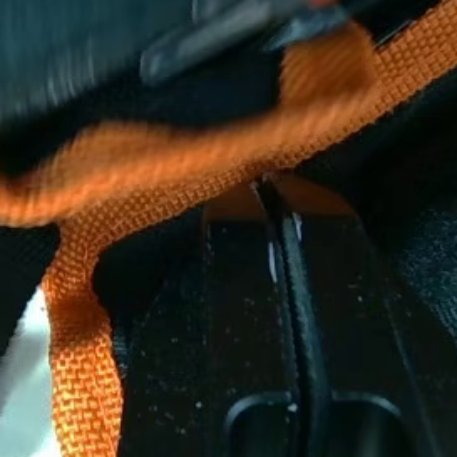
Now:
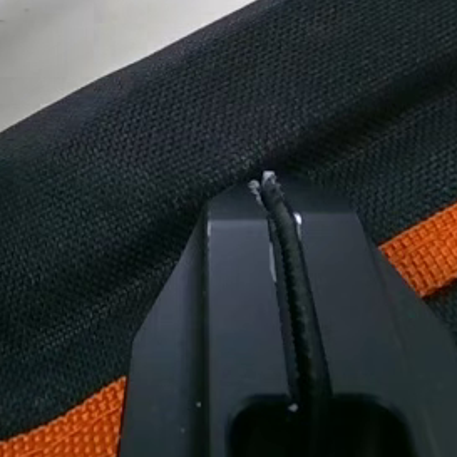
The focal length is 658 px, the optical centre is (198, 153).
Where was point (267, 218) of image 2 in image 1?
on the gripper
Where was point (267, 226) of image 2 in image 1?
on the gripper
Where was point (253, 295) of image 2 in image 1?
on the gripper
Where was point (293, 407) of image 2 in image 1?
on the gripper
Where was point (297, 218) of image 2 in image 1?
on the gripper
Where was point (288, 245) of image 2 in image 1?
on the gripper
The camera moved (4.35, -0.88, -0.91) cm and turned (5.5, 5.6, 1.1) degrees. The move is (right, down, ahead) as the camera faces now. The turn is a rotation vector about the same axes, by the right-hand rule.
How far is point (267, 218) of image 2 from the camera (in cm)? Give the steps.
Match in image 1: it moves with the camera, so can't triangulate
Depth by eye ~ 8.2 cm
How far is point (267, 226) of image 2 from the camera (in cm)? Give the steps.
Match in image 1: it moves with the camera, so can't triangulate
Depth by eye ~ 7.9 cm
